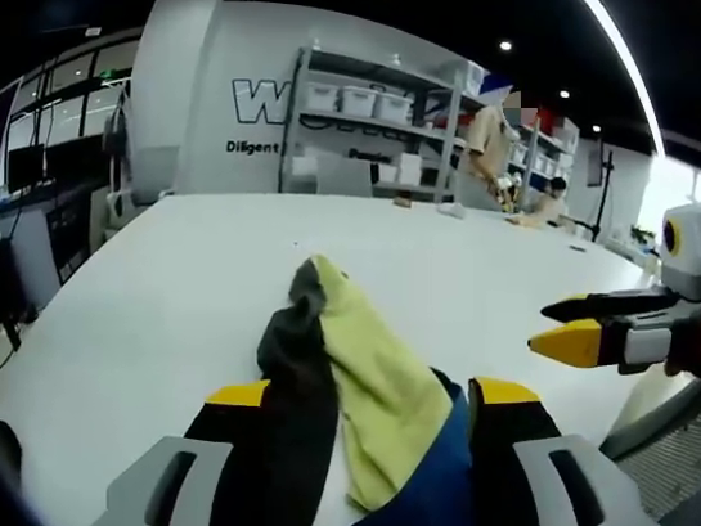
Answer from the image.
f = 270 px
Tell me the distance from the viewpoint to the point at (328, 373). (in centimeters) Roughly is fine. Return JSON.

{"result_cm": 24}

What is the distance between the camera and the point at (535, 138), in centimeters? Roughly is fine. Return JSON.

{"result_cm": 273}

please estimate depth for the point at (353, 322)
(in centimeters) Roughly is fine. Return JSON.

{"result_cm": 31}

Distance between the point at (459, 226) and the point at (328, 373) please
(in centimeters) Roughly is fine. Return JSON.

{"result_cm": 85}

